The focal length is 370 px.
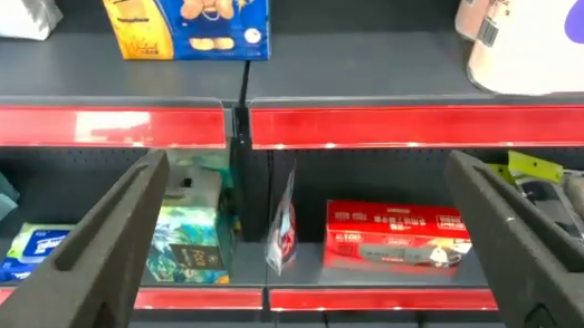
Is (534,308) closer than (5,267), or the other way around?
(534,308)

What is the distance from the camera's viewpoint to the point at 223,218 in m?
0.577

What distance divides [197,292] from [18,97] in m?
0.412

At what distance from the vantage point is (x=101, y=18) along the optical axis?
0.471 metres

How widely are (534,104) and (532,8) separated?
3.56 inches

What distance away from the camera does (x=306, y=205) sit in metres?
0.758

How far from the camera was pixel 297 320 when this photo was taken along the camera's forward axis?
3.074 ft

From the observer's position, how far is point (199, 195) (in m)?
0.531

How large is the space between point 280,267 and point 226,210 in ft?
0.459

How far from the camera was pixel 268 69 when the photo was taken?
395mm

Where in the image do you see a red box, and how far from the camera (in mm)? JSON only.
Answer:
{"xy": [396, 235], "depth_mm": 590}

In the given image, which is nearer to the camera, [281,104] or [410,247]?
[281,104]

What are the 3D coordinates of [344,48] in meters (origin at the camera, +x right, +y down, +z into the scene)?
(0.060, -0.131, 0.423)

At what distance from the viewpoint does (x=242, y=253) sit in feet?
2.227

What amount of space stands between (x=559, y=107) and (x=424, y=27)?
178 millimetres

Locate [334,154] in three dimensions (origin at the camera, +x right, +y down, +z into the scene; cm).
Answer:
(9.0, -1.9, 77.5)

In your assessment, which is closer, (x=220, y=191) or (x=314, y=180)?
(x=220, y=191)

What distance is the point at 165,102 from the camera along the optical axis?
1.150 ft
